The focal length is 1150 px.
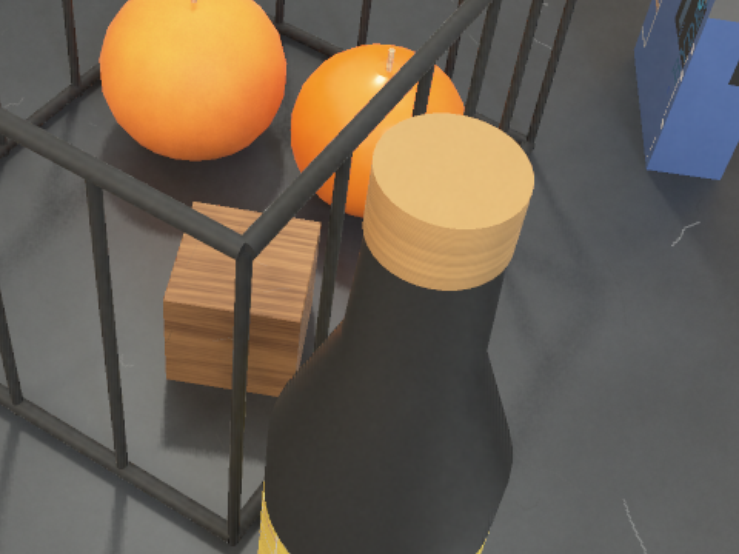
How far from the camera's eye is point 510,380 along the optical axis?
46.8 cm

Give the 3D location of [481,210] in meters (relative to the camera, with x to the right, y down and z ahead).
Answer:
(0.020, -0.012, 0.205)

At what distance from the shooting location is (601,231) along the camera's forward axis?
1.730ft

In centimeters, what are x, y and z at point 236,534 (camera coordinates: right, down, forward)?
(-4.6, 8.9, 40.3)

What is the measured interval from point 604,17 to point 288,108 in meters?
0.195

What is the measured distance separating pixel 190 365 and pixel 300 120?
0.114m

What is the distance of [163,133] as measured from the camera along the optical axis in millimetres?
487

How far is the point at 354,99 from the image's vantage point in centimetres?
46.7

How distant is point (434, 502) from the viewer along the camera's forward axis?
0.257 meters

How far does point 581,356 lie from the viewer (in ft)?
1.574

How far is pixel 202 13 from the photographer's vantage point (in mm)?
479

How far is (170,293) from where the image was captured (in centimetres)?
41.5

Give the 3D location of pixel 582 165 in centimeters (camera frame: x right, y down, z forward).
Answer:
(10.3, -5.4, 55.5)

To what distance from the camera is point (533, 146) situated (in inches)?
21.68
